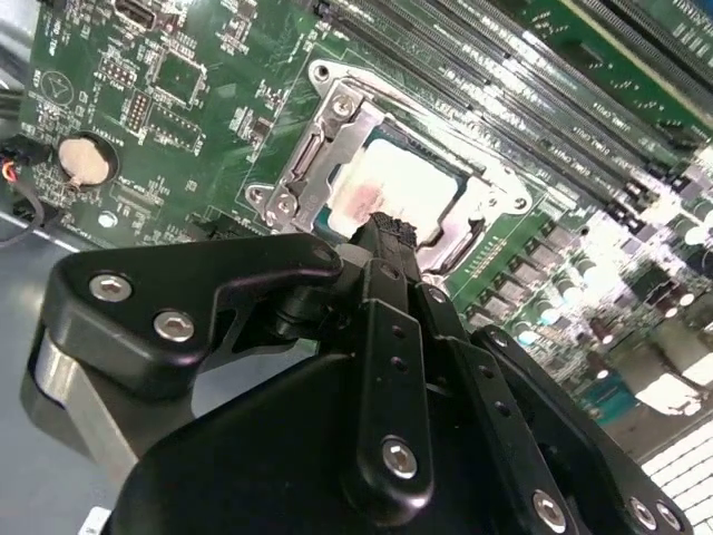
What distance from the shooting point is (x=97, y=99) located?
170 mm

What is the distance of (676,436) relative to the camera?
0.195 meters

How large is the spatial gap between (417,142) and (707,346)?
15.0 cm

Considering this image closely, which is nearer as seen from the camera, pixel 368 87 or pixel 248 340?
pixel 248 340

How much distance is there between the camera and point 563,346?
218mm

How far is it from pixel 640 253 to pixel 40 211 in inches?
10.01

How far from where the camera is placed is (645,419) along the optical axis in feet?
0.689

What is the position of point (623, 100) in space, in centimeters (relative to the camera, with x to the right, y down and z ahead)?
(9.4, -5.8, 15.3)

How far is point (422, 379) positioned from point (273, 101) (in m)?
0.126

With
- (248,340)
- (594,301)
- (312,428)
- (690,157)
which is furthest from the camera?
(594,301)

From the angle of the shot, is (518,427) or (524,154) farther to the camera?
(524,154)

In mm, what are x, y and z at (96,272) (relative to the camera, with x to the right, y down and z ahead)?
(-41, 1, 69)

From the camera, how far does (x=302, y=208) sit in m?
0.181

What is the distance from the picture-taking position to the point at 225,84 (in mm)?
165

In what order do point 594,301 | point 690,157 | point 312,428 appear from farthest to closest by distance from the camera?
point 594,301 → point 690,157 → point 312,428

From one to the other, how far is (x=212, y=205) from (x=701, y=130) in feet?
0.588

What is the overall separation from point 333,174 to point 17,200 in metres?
0.140

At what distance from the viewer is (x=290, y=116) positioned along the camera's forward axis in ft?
0.555

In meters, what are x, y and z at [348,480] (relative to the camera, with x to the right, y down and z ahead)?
(-0.001, 0.030, 0.060)

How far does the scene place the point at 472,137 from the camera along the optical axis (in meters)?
0.168

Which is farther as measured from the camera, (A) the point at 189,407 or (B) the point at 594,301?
(B) the point at 594,301

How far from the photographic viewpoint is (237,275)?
0.087 m

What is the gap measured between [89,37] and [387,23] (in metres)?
0.108
